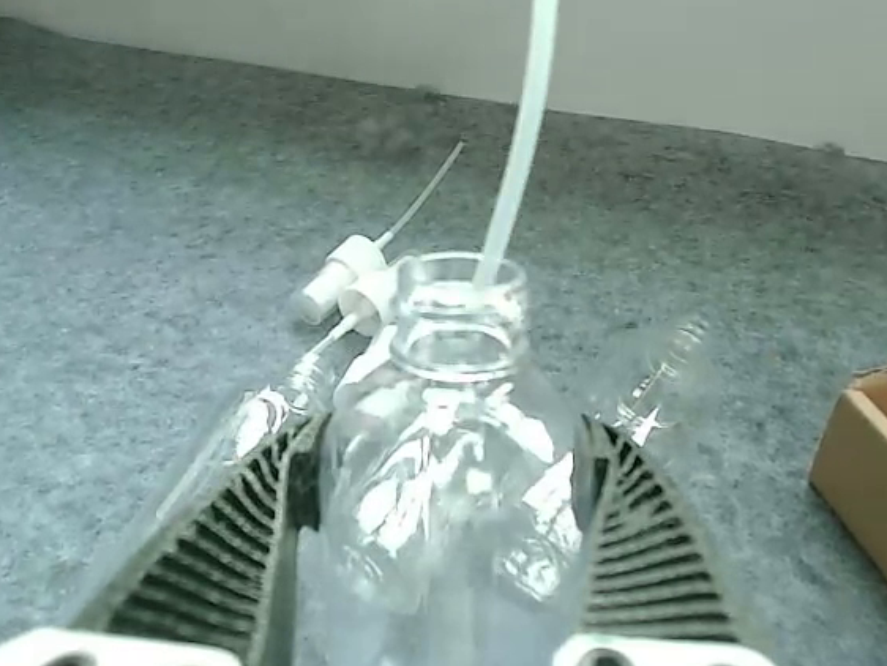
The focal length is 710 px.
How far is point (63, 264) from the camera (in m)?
0.34
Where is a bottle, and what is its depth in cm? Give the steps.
Location: (437, 445)
Edges: (322, 463), (573, 463)
Span in the image = 573 - 322 = 251 px
Actual span ≈ 3.8 cm
Depth = focal length * actual span / span in the image = 710 * 3.8 / 251 = 10.7 cm
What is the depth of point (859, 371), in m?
0.27
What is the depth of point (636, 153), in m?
0.40
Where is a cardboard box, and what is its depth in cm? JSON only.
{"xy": [862, 469], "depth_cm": 20.1}
